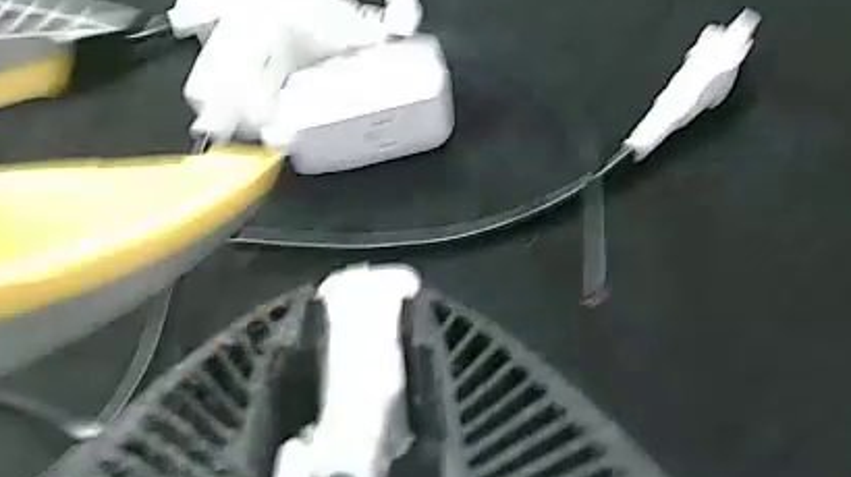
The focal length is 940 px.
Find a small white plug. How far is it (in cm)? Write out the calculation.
Position in the image: (715, 59)
Endpoints: (675, 72), (719, 103)
Size in pixels = √((719 - 675)² + (103 - 72)²) = 54 px
Real size ≈ 1.7 cm
Distance from the camera = focal length · real size / size in pixels = 940 · 1.7 / 54 = 29.6 cm
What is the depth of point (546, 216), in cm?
28.2
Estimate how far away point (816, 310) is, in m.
0.26
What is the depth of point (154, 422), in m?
0.10
